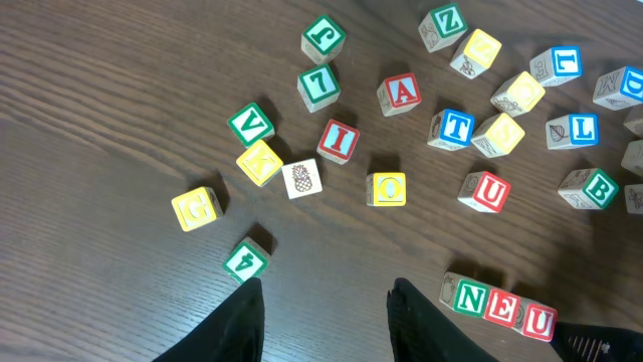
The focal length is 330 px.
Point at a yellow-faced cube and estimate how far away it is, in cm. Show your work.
Pixel: (259, 162)
Edge pixels: (247, 149), (272, 176)
Size in the image = √((272 - 247)² + (176 - 149)²) = 37 px
Real size ≈ 3.2 cm
Distance = focal length × real size / size in the image = 330 × 3.2 / 37 = 28.5 cm
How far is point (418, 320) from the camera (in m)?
0.068
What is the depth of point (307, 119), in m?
0.320
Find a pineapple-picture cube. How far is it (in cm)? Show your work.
Pixel: (302, 180)
Edge pixels: (285, 182), (319, 174)
Size in the image = √((319 - 285)² + (182 - 174)²) = 35 px
Real size ≈ 3.0 cm
Distance = focal length × real size / size in the image = 330 × 3.0 / 35 = 28.3 cm
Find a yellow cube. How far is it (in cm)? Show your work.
Pixel: (498, 135)
Edge pixels: (484, 122), (511, 150)
Size in the image = √((511 - 484)² + (150 - 122)²) = 39 px
Real size ≈ 3.7 cm
Distance = focal length × real size / size in the image = 330 × 3.7 / 39 = 31.3 cm
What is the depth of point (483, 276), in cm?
32.8
